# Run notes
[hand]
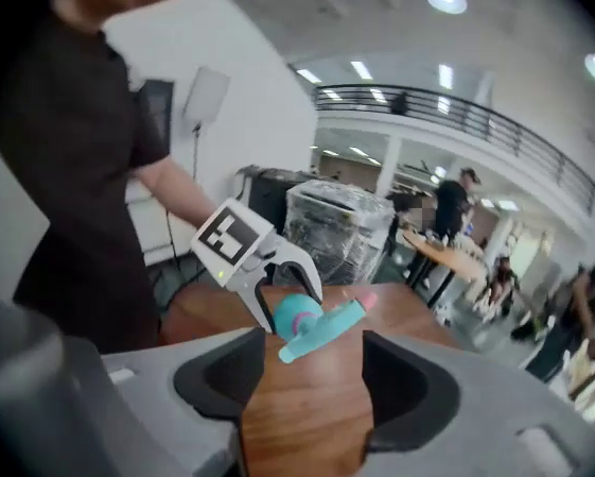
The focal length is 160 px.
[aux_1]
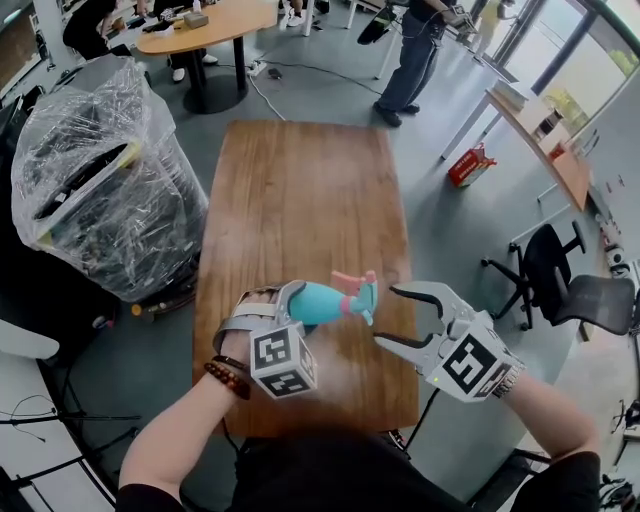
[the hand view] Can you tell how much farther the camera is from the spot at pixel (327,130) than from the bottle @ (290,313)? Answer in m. 3.71 metres
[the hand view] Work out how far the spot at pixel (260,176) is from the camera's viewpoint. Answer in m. 1.20 metres
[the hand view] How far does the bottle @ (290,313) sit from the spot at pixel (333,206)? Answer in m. 0.55 metres
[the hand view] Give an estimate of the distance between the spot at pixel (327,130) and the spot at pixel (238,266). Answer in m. 4.86 metres
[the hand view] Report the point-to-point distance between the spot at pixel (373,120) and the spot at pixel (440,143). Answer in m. 1.48 metres
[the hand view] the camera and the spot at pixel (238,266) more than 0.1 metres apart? yes
